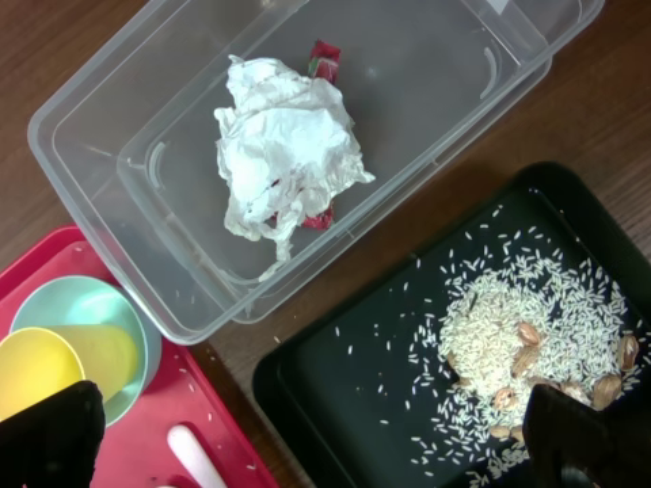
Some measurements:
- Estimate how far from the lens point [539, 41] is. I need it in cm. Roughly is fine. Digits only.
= 33
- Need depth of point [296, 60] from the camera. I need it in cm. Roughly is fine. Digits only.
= 36
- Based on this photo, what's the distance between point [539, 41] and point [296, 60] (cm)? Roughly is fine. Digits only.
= 19
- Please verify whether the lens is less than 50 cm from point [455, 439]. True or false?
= True.
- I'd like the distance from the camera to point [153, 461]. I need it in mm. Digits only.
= 365
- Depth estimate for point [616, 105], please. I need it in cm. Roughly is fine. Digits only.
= 33
